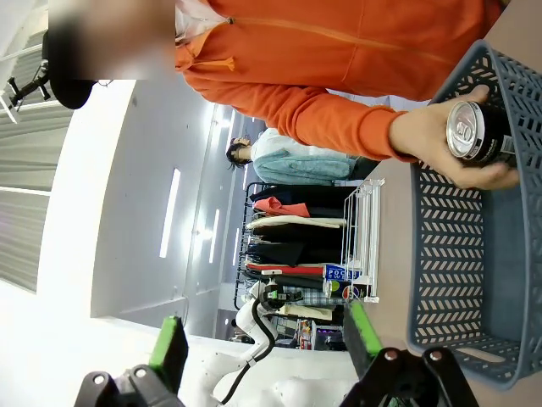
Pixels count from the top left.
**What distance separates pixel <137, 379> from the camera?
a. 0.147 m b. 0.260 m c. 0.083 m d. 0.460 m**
c

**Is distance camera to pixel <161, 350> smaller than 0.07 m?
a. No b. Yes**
a

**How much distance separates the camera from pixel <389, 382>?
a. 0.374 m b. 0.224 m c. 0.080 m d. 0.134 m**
c

